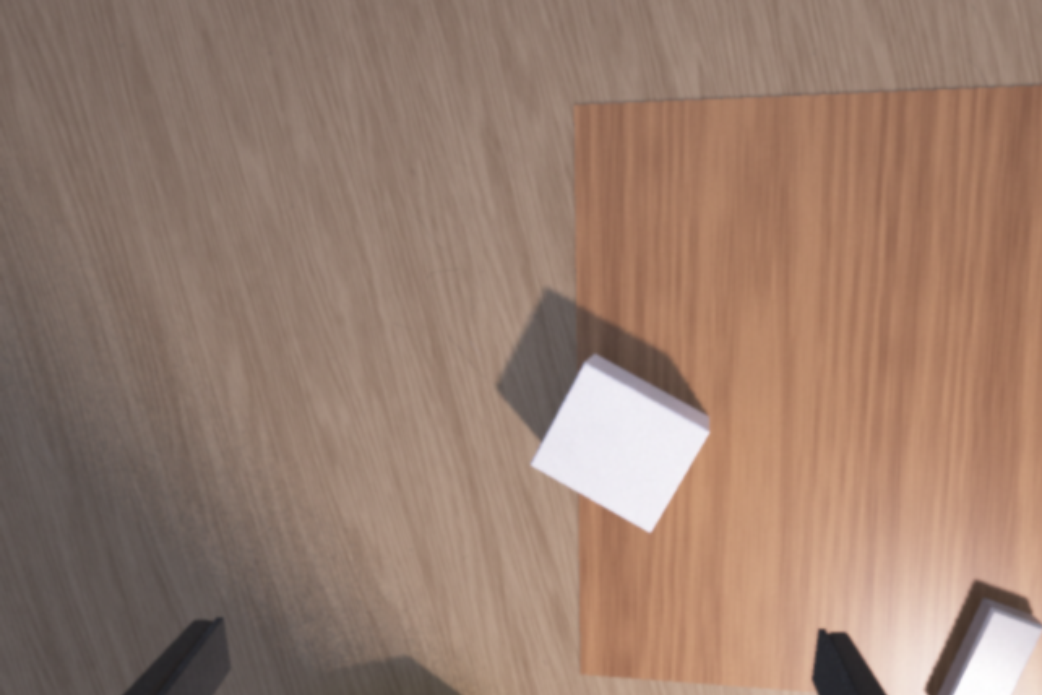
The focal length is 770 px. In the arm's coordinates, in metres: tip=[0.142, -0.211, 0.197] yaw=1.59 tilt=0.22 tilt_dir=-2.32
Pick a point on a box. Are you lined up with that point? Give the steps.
Box: pixel (622, 442)
Going straight down, the gripper lands at: (629, 420)
Error right in the picture ≈ -0.003 m
Error up in the picture ≈ -0.010 m
Picture right, in the arm's axes = (cos(yaw), sin(yaw)) = (cos(1.59), sin(1.59)) = (-0.019, 1.000)
Picture up, in the arm's axes = (-sin(yaw), cos(yaw)) = (-1.000, -0.019)
Move = error right × picture right + error up × picture up = -0.003 × (-0.019, 1.000) + (-0.010) × (-1.000, -0.019) = (0.010, -0.003) m
Target = tip + move = (0.142, -0.211) + (0.010, -0.003) = (0.152, -0.214) m
Length of the move = √(0.010² + (-0.003)²) = 0.010 m
Lined up (within 0.02 m)? 0.010 < 0.02, so yes
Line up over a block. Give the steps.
Block: pixel (987, 666)
Going straight down, the gripper lands at: (629, 420)
Error right in the picture ≈ 0.165 m
Error up in the picture ≈ -0.109 m
Picture right, in the arm's axes = (cos(yaw), sin(yaw)) = (cos(1.59), sin(1.59)) = (-0.019, 1.000)
Picture up, in the arm's axes = (-sin(yaw), cos(yaw)) = (-1.000, -0.019)
Move = error right × picture right + error up × picture up = 0.165 × (-0.019, 1.000) + (-0.109) × (-1.000, -0.019) = (0.106, 0.167) m
Target = tip + move = (0.142, -0.211) + (0.106, 0.167) = (0.248, -0.044) m
Length of the move = √(0.106² + 0.167²) = 0.198 m
Lined up before moving (within 0.02 m)? 0.198 ≥ 0.02, so no
